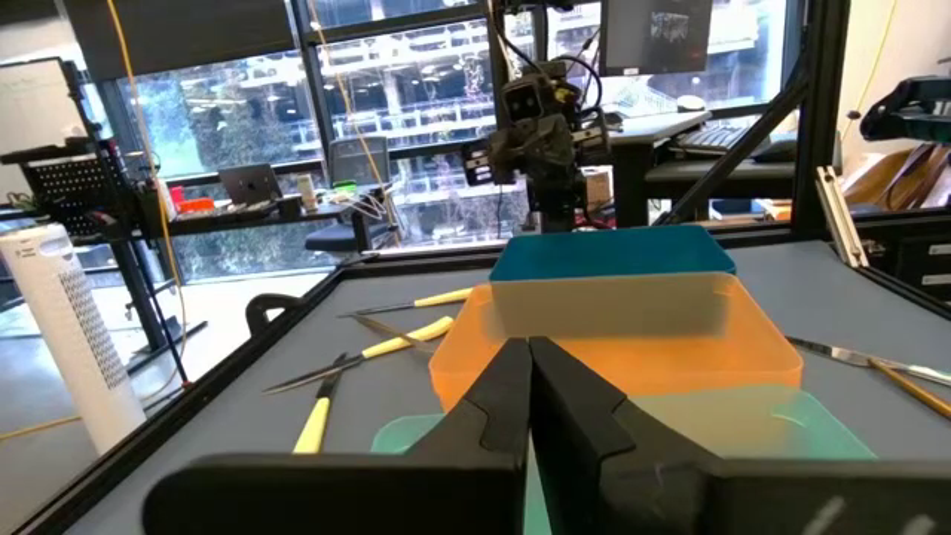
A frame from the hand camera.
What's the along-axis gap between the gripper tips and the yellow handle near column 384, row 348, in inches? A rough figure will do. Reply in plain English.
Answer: Along the gripper's pointing direction, the yellow handle near column 384, row 348 lies ahead of the fingertips by 15 inches.
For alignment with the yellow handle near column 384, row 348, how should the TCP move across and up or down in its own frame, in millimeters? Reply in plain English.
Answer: To center the yellow handle near column 384, row 348 on the tool axis, the gripper moves 118 millimeters left and 206 millimeters down.
